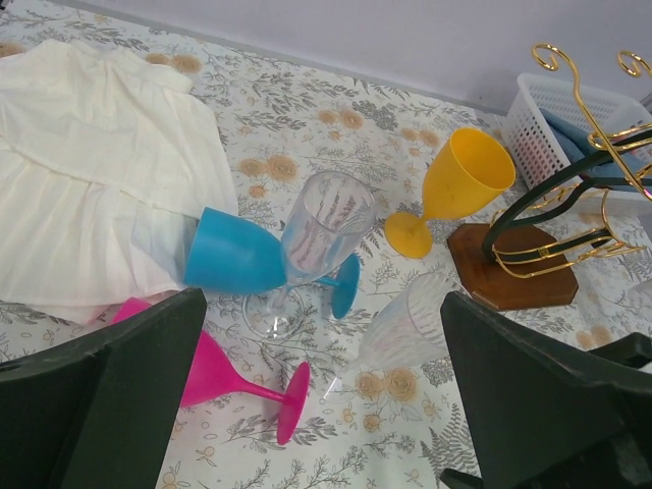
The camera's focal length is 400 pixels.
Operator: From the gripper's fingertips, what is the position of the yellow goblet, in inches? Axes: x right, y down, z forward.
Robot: (5.5, -3.2, 10.7)
